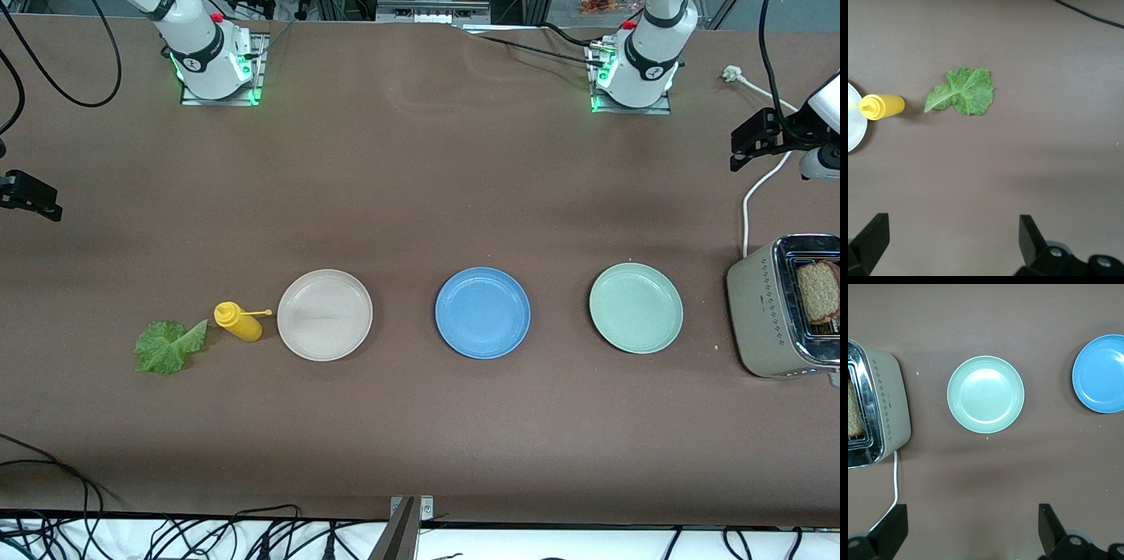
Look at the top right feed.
Can you tell me whether the ruffled green lettuce leaf located at (x=964, y=93) or the yellow squeeze bottle located at (x=883, y=106) is closer to the camera?
The yellow squeeze bottle, it seems.
Does the ruffled green lettuce leaf located at (x=964, y=93) fit in 9 in of space side to side? Answer yes or no.
yes
